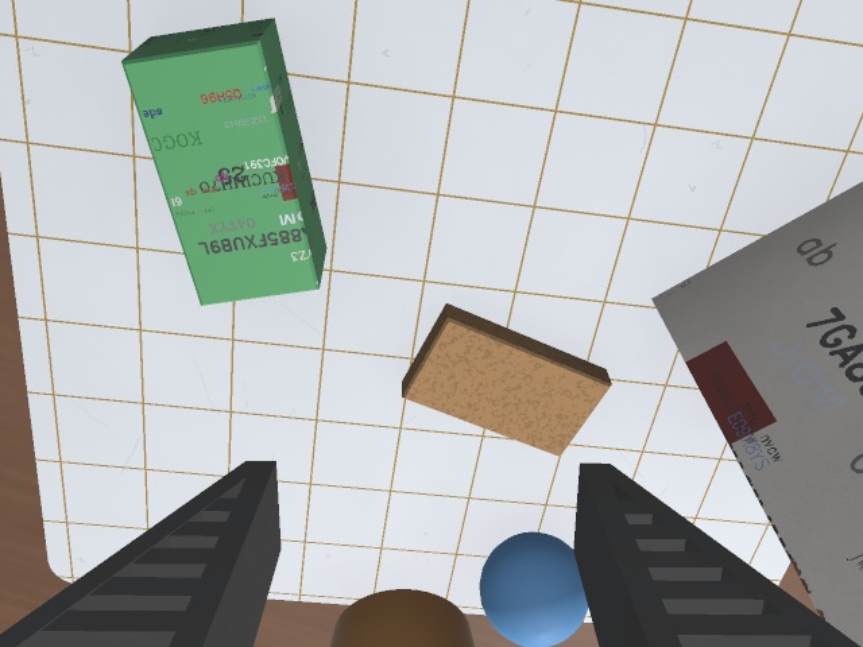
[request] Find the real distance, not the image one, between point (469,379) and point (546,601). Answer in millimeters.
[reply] 83
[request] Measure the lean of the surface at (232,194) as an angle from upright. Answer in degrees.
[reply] 90
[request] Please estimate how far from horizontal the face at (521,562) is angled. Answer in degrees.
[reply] 78
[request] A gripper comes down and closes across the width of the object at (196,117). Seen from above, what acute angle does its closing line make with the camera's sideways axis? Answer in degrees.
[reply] 5
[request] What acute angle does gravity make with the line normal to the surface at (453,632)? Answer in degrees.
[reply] 82
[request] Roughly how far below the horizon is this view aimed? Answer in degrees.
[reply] 59
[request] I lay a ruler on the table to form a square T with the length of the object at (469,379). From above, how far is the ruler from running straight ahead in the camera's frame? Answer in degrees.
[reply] 26
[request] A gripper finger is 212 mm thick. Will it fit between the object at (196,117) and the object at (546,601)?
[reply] no
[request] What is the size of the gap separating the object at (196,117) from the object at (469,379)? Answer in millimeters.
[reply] 41
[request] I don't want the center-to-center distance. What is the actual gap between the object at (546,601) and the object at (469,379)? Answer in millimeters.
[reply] 34
